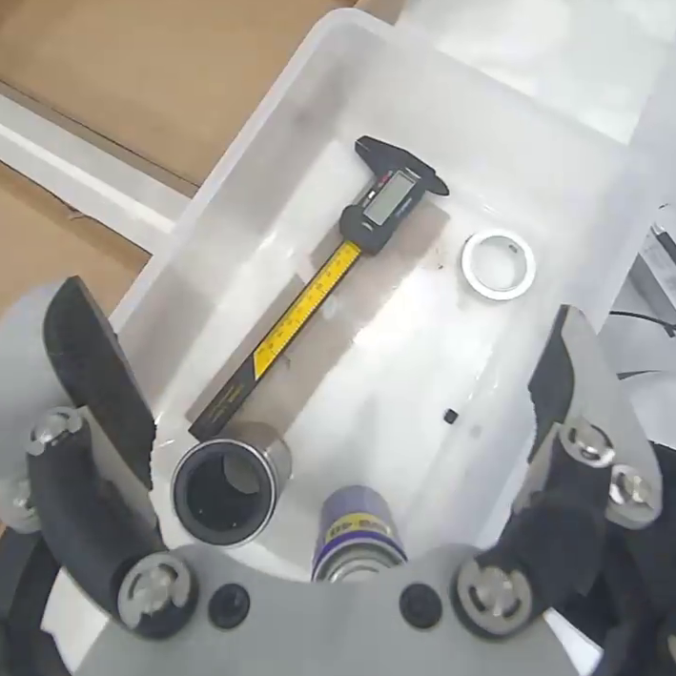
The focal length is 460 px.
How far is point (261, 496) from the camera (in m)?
0.22
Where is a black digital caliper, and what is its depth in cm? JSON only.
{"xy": [336, 276], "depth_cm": 29.9}
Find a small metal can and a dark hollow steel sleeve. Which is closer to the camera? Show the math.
Small metal can: pixel (361, 532), depth ≈ 19.7 cm
Dark hollow steel sleeve: pixel (230, 486), depth ≈ 24.1 cm
Compare the depths: 19.7 < 24.1
Closer to the camera: small metal can
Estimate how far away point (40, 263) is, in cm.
31.3
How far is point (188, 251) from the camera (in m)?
0.23
